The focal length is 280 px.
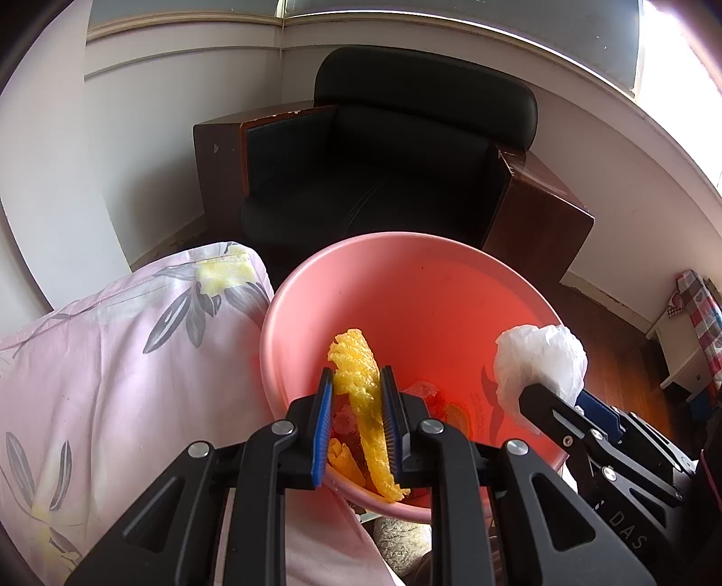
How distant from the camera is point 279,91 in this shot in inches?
41.43

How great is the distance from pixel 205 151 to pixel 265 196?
20.8 cm

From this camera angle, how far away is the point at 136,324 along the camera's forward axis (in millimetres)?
168

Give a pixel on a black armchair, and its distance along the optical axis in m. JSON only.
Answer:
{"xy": [387, 149], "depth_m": 0.804}

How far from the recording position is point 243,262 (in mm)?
227

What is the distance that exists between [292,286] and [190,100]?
1082mm

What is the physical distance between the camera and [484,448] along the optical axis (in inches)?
2.80

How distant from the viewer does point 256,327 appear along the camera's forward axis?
0.18 m

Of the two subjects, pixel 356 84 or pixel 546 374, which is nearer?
pixel 546 374

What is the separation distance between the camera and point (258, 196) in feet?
2.01

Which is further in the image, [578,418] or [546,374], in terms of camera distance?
[546,374]

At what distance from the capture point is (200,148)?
0.54m

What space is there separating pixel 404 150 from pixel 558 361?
0.86m

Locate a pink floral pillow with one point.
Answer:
[113, 360]

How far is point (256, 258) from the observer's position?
245 millimetres

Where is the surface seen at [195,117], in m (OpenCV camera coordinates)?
(-0.635, -0.728, 0.751)

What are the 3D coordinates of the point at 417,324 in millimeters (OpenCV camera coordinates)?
(62, 20, 292)

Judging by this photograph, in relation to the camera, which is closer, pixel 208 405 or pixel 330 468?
pixel 330 468

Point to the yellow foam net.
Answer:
(356, 374)

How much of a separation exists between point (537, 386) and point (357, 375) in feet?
0.29
